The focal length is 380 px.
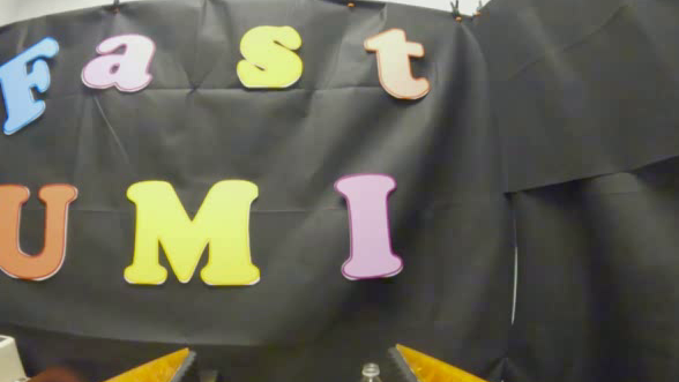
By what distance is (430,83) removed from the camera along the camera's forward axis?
1.107 meters

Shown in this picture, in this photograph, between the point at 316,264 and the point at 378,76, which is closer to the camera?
the point at 316,264

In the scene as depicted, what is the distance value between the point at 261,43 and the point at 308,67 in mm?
174

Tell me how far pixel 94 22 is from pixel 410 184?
1.163 metres

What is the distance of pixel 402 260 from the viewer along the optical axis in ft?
3.198

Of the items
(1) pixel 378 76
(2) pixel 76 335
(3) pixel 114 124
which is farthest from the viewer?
(1) pixel 378 76

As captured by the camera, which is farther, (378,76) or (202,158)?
(378,76)

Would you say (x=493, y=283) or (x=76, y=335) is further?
(x=493, y=283)

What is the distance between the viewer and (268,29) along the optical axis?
105.9 centimetres

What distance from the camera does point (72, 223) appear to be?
79.4 centimetres

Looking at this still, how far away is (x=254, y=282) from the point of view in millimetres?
894

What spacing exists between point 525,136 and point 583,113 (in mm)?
228

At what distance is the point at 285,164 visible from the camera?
985 mm

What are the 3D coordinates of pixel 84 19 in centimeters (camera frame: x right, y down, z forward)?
(-81.2, -67.5, 88.4)

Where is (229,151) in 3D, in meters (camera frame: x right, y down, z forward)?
(-0.294, -0.122, 0.961)

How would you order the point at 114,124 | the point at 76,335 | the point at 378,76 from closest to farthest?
the point at 76,335
the point at 114,124
the point at 378,76

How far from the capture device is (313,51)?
1078mm

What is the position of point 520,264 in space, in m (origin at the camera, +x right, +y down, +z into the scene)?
(0.521, 0.227, 0.946)

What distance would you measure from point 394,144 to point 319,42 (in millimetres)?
445

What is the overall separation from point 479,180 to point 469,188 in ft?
0.151

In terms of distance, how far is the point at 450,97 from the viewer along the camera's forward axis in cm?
108.4

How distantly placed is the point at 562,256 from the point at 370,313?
1.746 ft

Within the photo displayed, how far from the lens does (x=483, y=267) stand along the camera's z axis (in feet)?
3.234
